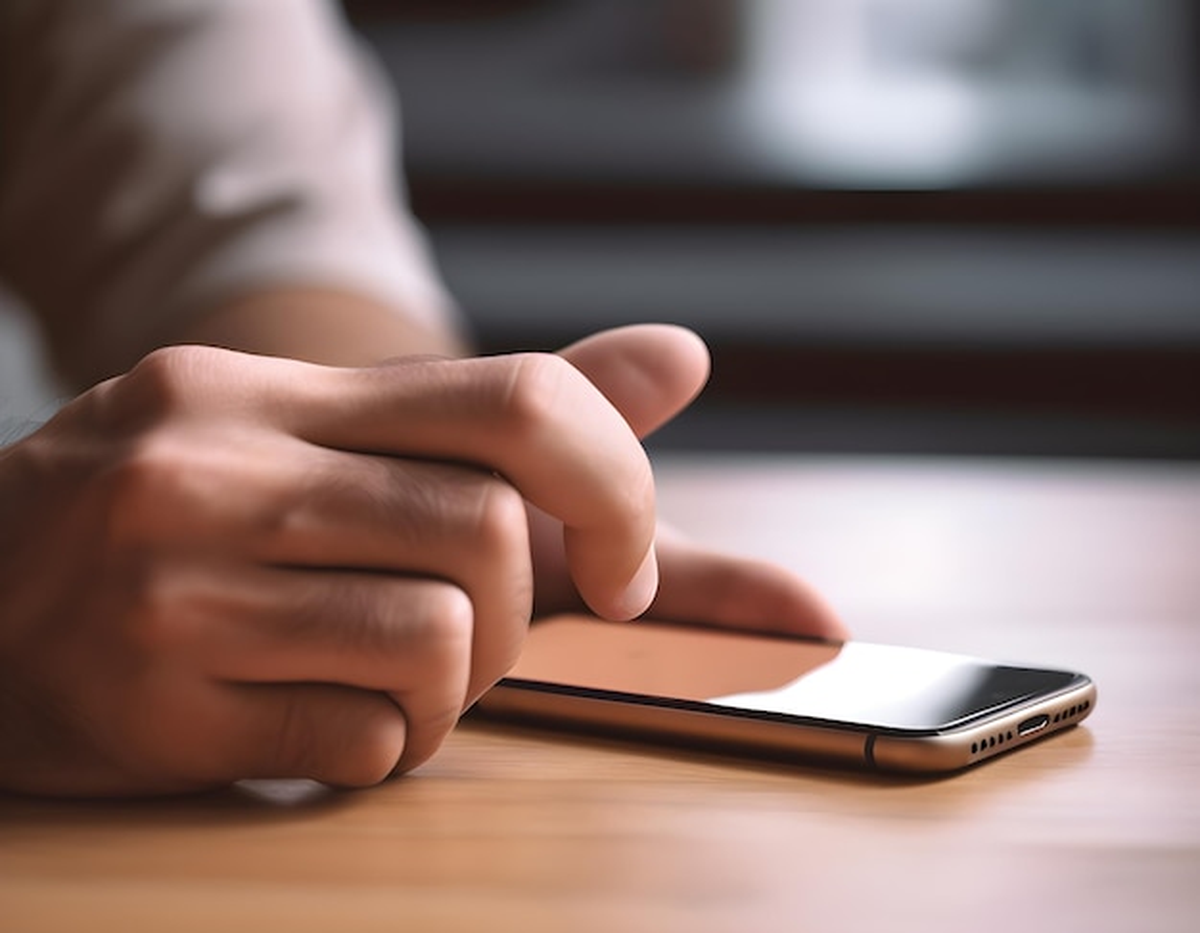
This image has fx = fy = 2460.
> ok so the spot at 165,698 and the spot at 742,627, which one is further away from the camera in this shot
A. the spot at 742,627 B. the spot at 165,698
A.
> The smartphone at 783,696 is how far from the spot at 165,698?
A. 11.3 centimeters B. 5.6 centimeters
A.
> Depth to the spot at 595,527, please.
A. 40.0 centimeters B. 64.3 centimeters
A.
